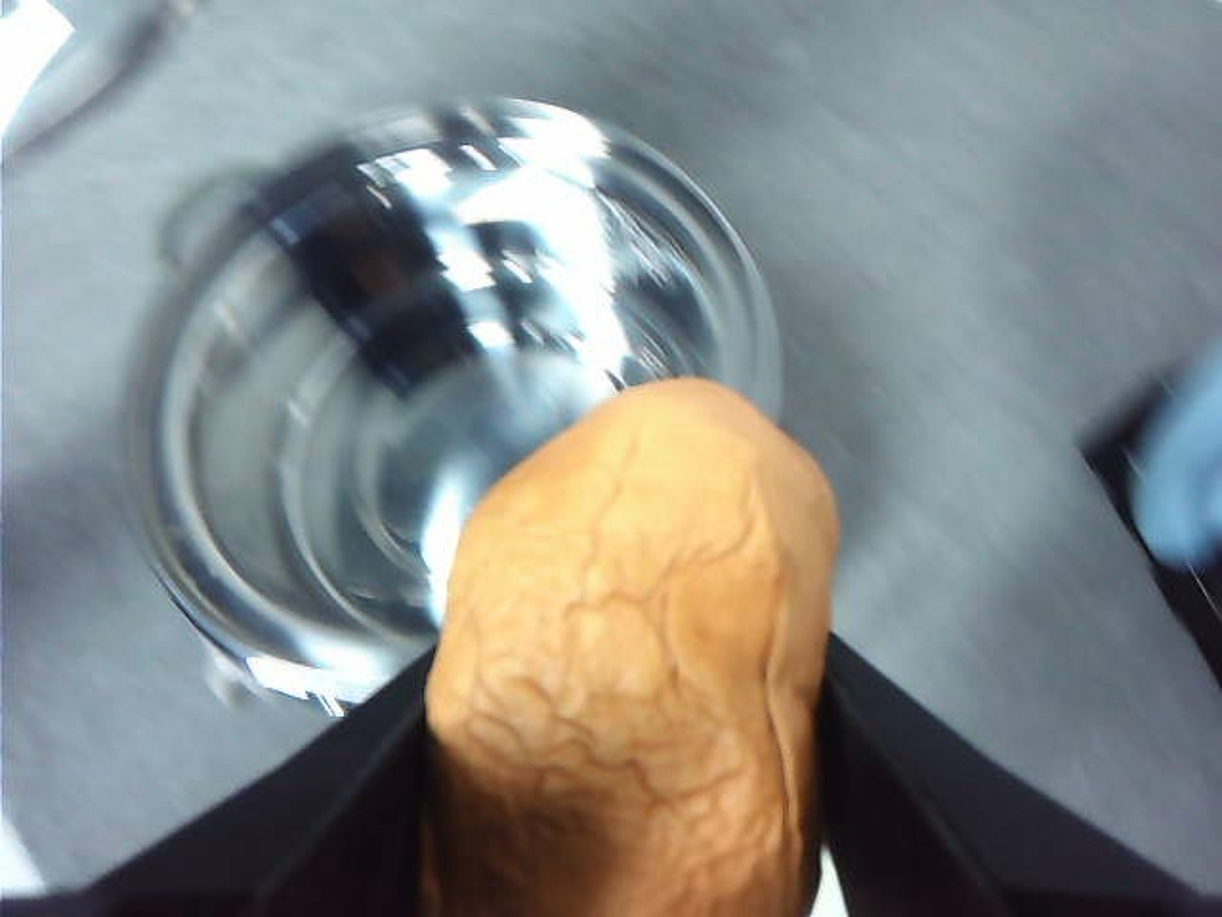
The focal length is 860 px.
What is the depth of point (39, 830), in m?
0.396
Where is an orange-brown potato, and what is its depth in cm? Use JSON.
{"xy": [640, 650], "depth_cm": 8.9}
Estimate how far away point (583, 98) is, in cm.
52.2
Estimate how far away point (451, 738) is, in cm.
9.4
